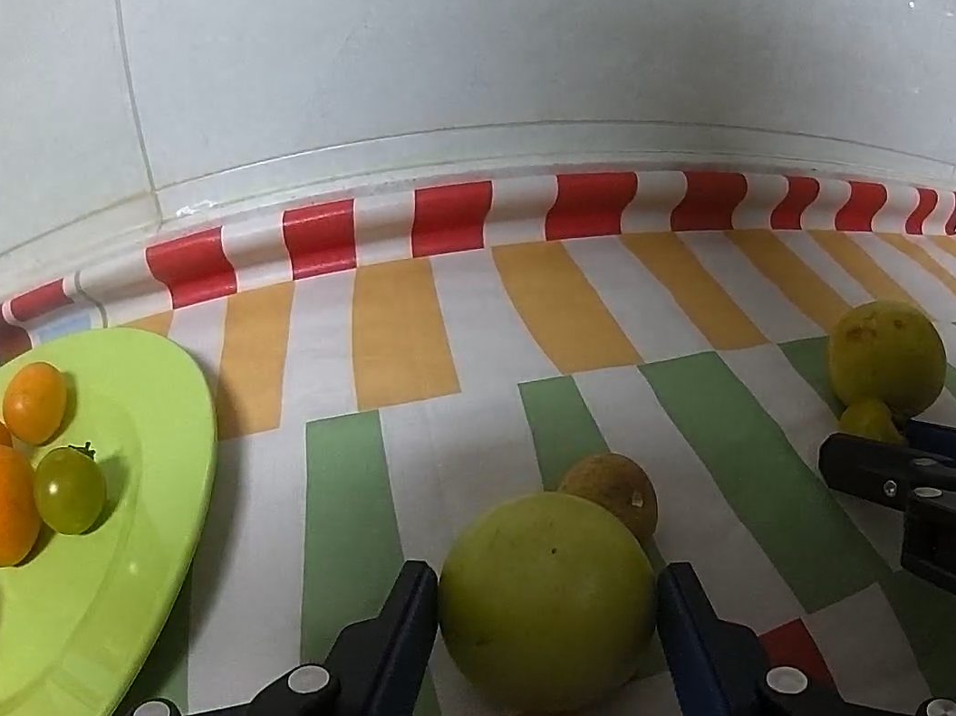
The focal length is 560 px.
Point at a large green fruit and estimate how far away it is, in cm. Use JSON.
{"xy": [549, 615], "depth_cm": 9.9}
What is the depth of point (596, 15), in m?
0.223
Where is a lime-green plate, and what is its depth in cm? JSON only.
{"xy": [128, 634], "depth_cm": 10.8}
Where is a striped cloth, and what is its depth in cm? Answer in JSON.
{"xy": [391, 326], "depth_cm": 22.9}
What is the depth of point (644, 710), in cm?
12.3
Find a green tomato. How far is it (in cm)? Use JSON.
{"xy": [69, 489], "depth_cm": 12.9}
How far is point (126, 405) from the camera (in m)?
0.173
